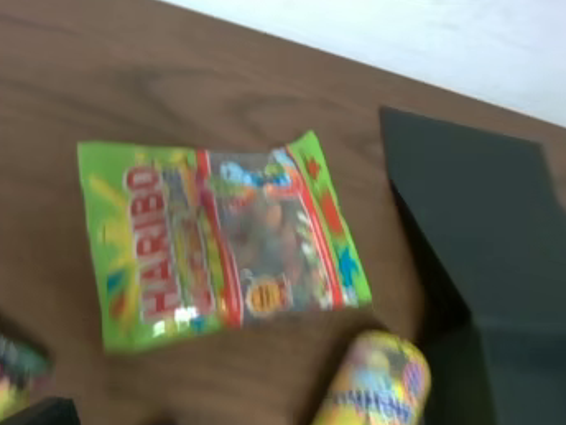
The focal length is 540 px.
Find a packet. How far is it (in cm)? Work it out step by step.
Location: (222, 239)
Edge pixels: (92, 249), (340, 214)
Span in pixels = sqrt((340 - 92)^2 + (249 - 214)^2) = 250 px
True span ≈ 17.7 cm
Distance from the camera = focal length * true span / span in pixels = 540 * 17.7 / 250 = 38.2 cm
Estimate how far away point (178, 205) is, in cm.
36.5
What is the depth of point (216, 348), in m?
0.353
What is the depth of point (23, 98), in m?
0.379
